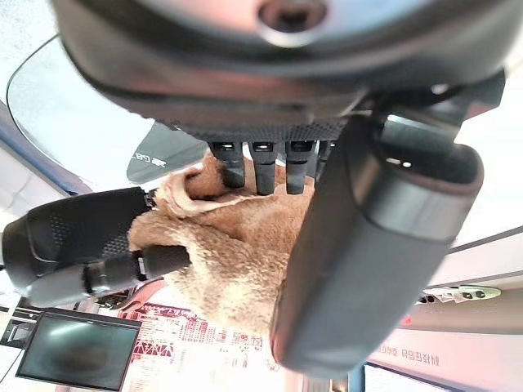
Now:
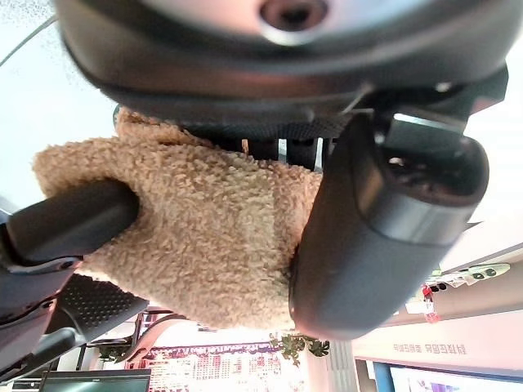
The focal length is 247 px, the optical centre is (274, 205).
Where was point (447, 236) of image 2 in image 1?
on the gripper
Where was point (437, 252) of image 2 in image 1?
on the gripper
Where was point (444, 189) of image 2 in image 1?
on the gripper
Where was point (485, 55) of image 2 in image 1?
on the gripper
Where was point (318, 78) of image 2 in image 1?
on the gripper
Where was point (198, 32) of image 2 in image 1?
on the gripper
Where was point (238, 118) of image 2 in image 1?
on the gripper
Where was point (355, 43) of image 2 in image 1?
on the gripper
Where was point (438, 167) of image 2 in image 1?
on the gripper
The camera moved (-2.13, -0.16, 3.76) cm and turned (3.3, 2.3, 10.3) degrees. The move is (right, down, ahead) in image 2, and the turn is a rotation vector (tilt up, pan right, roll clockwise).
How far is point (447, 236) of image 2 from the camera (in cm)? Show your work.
Same point in image 1: it moves with the camera, so can't triangulate
Depth ≈ 5.9 cm
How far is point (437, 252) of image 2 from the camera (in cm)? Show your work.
Same point in image 1: it moves with the camera, so can't triangulate
Depth ≈ 6.2 cm
